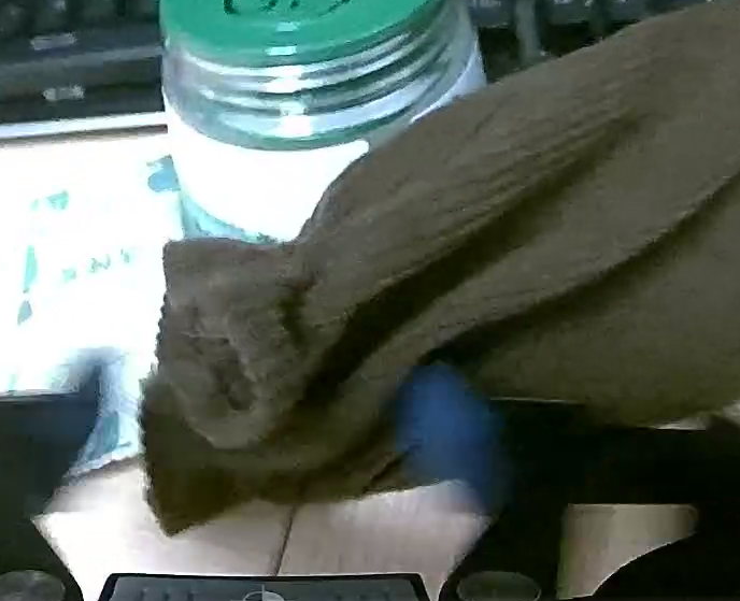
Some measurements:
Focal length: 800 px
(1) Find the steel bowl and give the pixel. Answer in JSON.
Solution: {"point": null}
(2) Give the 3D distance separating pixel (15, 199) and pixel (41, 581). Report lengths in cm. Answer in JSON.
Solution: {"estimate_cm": 20}
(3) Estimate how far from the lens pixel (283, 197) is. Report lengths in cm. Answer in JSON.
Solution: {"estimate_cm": 15}
